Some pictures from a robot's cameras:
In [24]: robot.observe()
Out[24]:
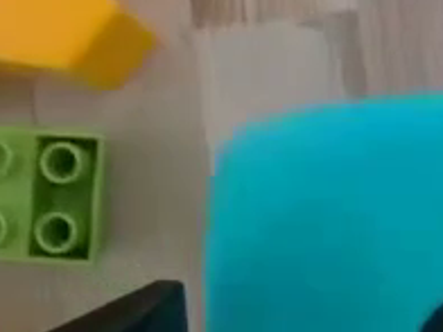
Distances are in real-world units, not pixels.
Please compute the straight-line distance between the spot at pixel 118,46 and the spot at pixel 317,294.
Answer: 4.1 inches
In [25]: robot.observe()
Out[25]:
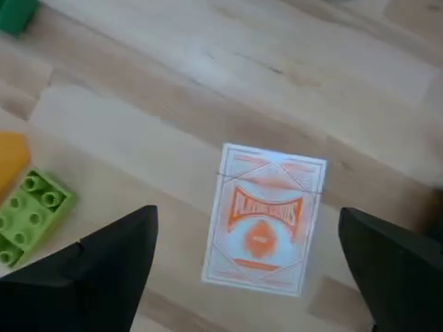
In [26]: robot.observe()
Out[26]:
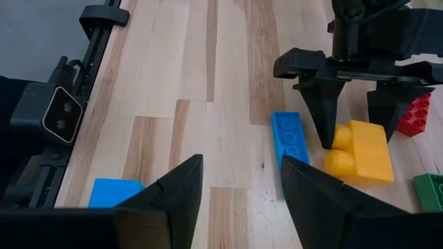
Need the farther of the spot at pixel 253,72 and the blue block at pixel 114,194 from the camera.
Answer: The spot at pixel 253,72
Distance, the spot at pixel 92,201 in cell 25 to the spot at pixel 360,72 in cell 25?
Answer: 8.1 inches
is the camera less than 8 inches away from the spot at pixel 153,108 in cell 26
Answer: No
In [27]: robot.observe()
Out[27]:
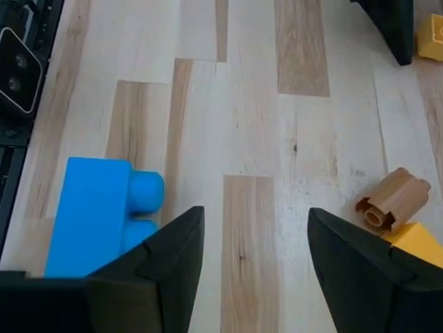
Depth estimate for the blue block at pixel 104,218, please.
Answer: 6.9 inches
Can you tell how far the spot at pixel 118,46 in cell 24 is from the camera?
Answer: 7.3 inches
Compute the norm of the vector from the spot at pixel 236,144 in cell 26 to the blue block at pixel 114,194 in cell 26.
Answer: 5.1 inches
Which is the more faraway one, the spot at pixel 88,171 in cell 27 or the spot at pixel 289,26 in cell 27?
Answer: The spot at pixel 289,26 in cell 27
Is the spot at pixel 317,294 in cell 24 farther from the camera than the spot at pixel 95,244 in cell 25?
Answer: Yes
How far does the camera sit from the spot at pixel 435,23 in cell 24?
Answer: 7.5 inches
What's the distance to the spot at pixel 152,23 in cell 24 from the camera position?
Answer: 8.0 inches
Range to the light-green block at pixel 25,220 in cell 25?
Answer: 7.5 inches
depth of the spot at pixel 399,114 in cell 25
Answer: 8.1 inches
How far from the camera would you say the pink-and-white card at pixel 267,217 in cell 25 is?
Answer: 8.1 inches
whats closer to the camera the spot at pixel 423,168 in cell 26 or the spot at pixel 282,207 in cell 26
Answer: The spot at pixel 282,207 in cell 26
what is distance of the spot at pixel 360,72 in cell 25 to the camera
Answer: 8.1 inches
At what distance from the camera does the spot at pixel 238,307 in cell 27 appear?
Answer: 7.7 inches
